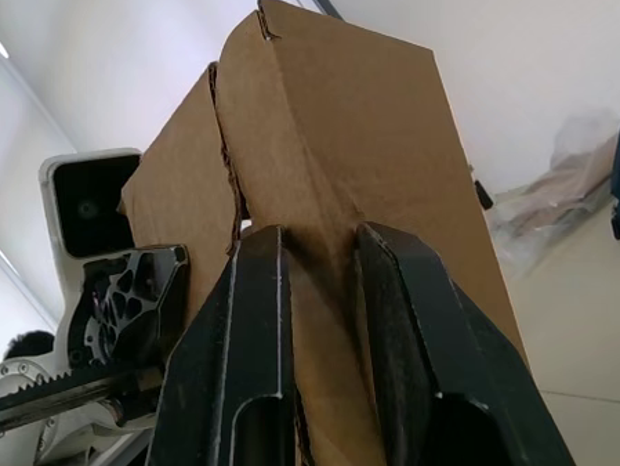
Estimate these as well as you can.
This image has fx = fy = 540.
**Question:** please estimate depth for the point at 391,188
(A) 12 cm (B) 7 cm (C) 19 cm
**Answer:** A

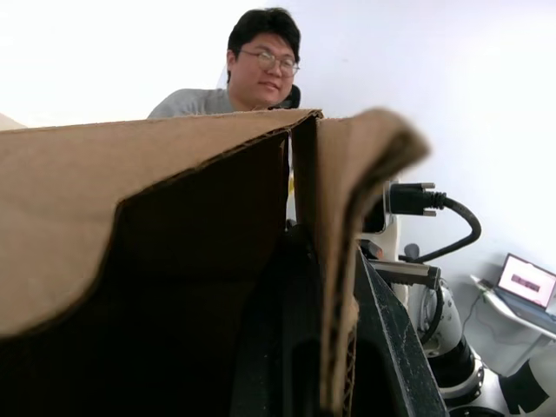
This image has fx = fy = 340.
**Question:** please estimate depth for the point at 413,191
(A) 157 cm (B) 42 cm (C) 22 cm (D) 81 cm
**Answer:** C

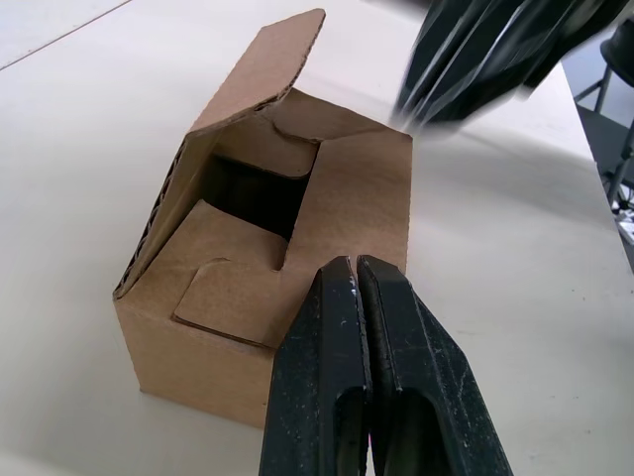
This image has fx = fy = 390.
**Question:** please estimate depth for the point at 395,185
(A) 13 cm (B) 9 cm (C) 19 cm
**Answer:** A

